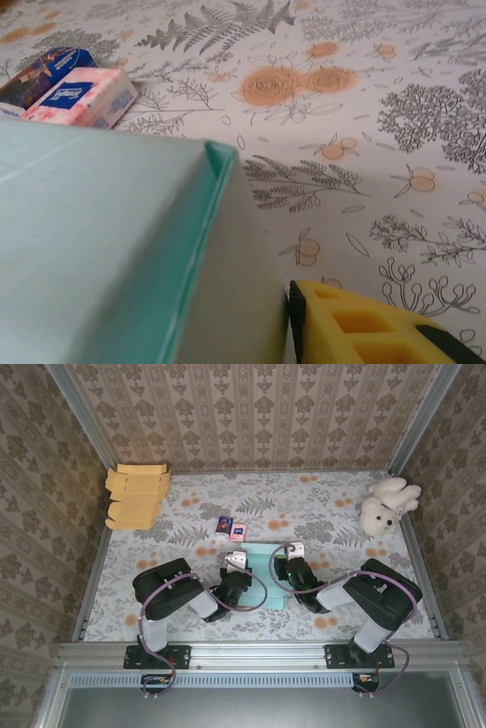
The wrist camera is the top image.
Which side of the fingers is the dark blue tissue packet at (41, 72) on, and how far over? Looks like 16.1cm left.
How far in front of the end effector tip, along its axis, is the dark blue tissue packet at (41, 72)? Estimated 17.9cm.
